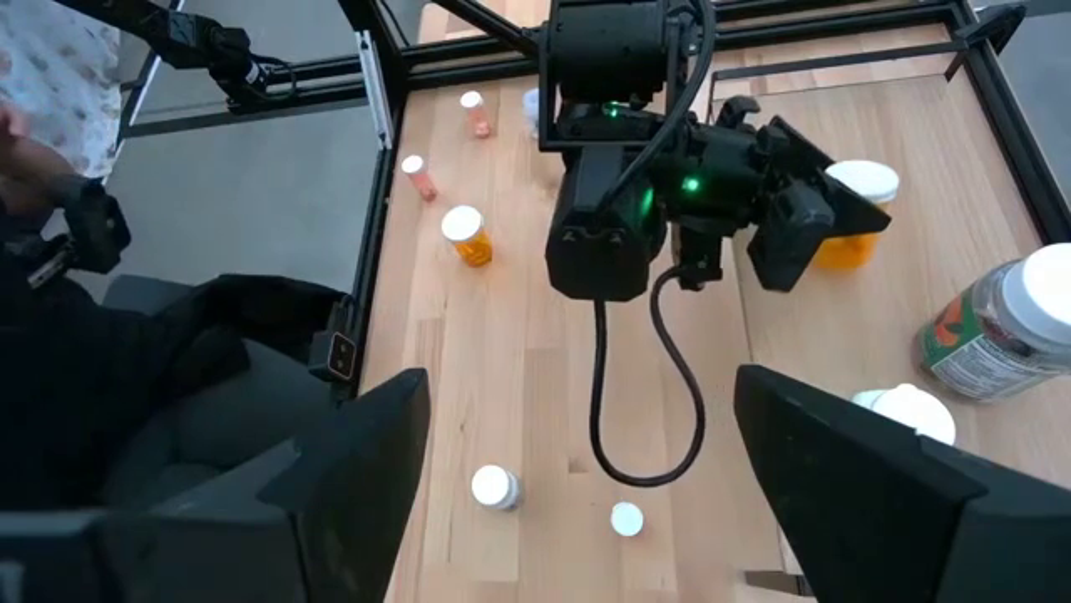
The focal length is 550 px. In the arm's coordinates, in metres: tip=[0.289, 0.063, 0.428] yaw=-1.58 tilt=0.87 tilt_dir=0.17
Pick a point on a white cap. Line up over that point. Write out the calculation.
White cap: at (1035, 290)
Going straight down, the gripper lands at: (649, 550)
Offset right in the picture ≈ 0.210 m
Offset up in the picture ≈ 0.101 m
Picture right, in the arm's axes = (cos(yaw), sin(yaw)) = (cos(-1.58), sin(-1.58)) = (-0.009, -1.000)
Picture up, in the arm's axes = (-sin(yaw), cos(yaw)) = (1.000, -0.009)
Move = offset right · picture right + offset up · picture up = 0.210 · (-0.009, -1.000) + 0.101 · (1.000, -0.009) = (0.099, -0.211) m
Goal = tip + move = (0.289, 0.063) + (0.099, -0.211) = (0.388, -0.148) m
Distance to move = √(0.099² + (-0.211)²) = 0.233 m
Lined up before the move (within 0.02 m)? 0.233 ≥ 0.02, so no
